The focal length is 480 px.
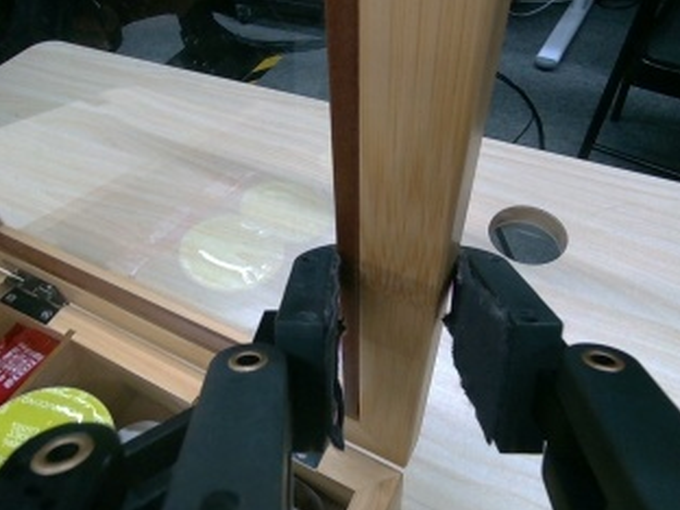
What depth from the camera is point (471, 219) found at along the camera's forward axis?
12.60 inches

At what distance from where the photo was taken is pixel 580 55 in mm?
1489

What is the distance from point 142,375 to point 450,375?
15.3cm

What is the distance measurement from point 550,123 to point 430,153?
1.41 meters

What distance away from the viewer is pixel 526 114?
52.81 inches

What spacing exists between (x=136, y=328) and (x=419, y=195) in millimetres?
162

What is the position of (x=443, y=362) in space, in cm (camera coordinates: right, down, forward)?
(5.7, 5.9, 25.9)

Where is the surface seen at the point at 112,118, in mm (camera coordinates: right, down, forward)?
(-203, -122, 427)

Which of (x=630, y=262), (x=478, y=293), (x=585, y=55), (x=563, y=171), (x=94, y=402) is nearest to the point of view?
(x=478, y=293)

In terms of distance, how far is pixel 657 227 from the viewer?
30.1 cm

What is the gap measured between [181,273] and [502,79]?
140.1 cm

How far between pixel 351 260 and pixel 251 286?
21.9cm

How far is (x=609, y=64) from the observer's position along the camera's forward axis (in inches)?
57.06

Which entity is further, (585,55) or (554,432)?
(585,55)

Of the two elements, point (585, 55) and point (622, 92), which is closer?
point (622, 92)

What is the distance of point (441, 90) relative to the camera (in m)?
0.07

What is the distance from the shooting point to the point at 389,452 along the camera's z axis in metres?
0.16

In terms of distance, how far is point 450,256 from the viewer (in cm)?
8.7

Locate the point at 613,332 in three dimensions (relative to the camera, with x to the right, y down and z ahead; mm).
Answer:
(154, 44, 260)

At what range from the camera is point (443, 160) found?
0.07m

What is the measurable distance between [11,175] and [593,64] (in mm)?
1601

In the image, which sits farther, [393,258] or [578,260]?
[578,260]

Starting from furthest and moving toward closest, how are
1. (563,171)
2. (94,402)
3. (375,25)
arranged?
(563,171)
(94,402)
(375,25)
